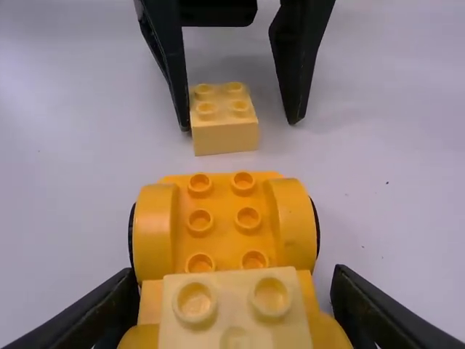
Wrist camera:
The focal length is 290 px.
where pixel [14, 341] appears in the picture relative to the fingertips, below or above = below
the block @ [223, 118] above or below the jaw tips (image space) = above
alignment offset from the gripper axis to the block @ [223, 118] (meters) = left: 0.01 and up: 0.04
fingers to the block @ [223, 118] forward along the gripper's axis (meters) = 0.07
